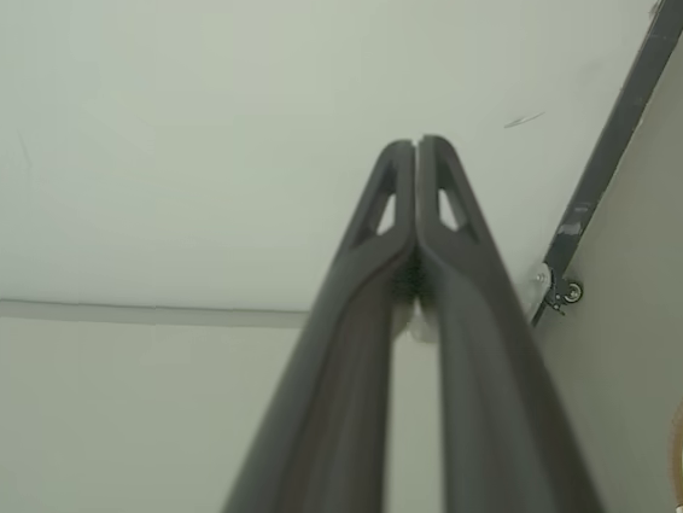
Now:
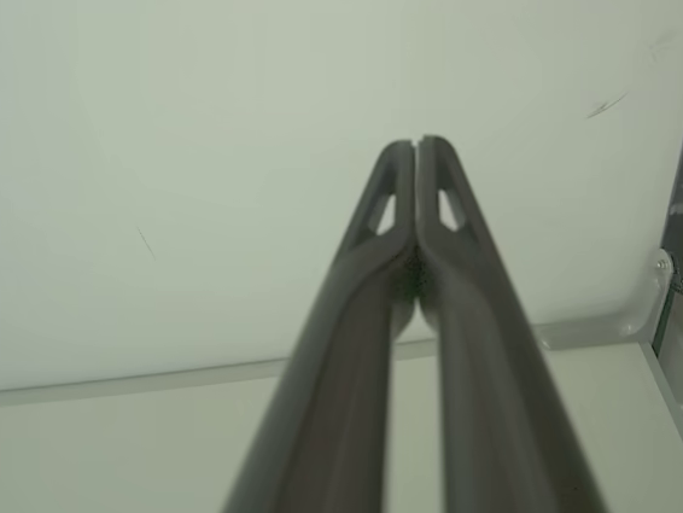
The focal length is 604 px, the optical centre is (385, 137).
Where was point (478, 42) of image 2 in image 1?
[420, 31]
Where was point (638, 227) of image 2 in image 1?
[526, 240]
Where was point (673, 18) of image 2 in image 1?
[602, 52]
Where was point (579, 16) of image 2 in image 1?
[519, 29]
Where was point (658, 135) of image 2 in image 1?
[563, 158]
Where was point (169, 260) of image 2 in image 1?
[53, 184]
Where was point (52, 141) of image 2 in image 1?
out of view
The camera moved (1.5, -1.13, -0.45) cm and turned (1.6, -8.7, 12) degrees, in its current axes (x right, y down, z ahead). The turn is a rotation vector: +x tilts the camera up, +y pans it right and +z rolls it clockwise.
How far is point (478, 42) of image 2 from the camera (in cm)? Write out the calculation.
In image 1: (420, 31)
Lens distortion: small
Without the rotation = (420, 31) rotated by (-1.6, 8.7, -12) degrees = (491, 32)
Parallax in x = 491 - 478 = 13 px
Pixels from centre = 491 - 385 = 106 px
Depth = (focal length * move right - pixels from centre * move ahead) / parallax = (604 * 1.5 - 106 * (-0.45)) / 13 = (906 - (-47.7)) / 13 = 953.7 / 13 = 73.4 cm
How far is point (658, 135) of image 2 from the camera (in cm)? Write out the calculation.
In image 1: (563, 158)
Lens distortion: small
Without the rotation = (563, 158) rotated by (-1.6, 8.7, -12) degrees = (670, 127)
Parallax in x = 670 - 658 = 12 px
Pixels from centre = 670 - 385 = 285 px
Depth = (focal length * move right - pixels from centre * move ahead) / parallax = (604 * 1.5 - 285 * (-0.45)) / 12 = (906 - (-128.25)) / 12 = 1034.25 / 12 = 86.2 cm
